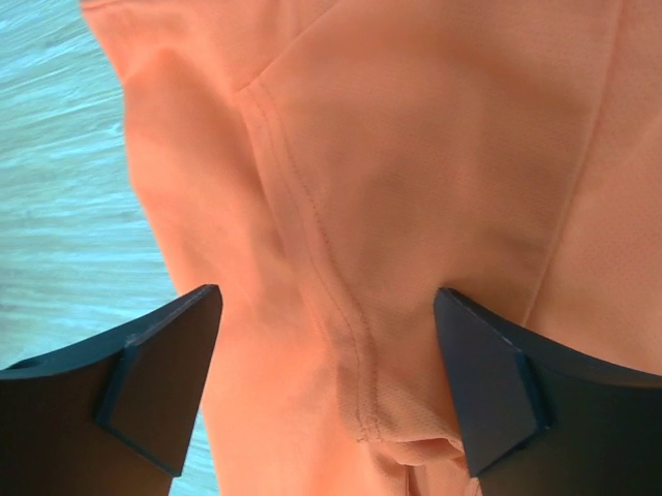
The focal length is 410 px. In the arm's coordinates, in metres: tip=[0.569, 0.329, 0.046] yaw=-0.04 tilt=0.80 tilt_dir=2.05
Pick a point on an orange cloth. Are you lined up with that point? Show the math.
Orange cloth: pixel (341, 159)
Where the gripper would land if lowered vertically: (330, 293)
Error right in the image: about 0.002 m
Error up in the image: about 0.049 m
Image right, in the arm's axes = (cos(yaw), sin(yaw)) = (cos(-0.04), sin(-0.04)) = (0.999, -0.040)
Image up, in the arm's axes = (-sin(yaw), cos(yaw)) = (0.040, 0.999)
Move = error right * image right + error up * image up = 0.002 * (0.999, -0.040) + 0.049 * (0.040, 0.999) = (0.004, 0.049) m
New position = tip + move = (0.569, 0.329) + (0.004, 0.049) = (0.573, 0.378) m
Length of the move = sqrt(0.004^2 + 0.049^2) = 0.049 m
Lined up (within 0.02 m)? 0.049 >= 0.02, so no
